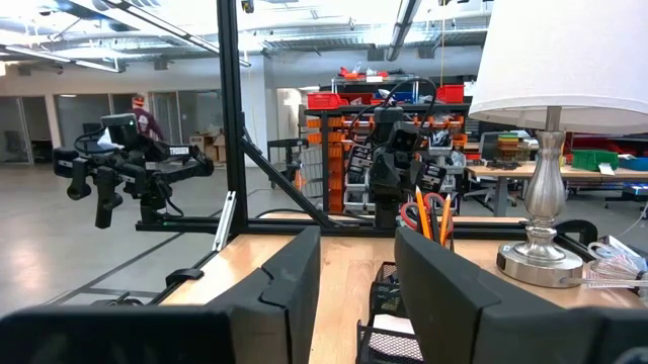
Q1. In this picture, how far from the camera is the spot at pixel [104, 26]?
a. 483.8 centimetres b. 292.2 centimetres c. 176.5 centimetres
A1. a

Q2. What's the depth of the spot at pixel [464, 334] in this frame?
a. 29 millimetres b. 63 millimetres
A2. b

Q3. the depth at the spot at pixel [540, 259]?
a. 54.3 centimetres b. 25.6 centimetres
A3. a

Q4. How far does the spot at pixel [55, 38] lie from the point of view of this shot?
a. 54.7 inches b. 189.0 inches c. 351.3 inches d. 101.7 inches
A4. b

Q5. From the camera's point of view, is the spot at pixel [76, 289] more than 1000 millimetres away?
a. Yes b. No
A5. a

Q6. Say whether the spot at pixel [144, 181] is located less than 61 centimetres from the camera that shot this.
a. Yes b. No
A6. b

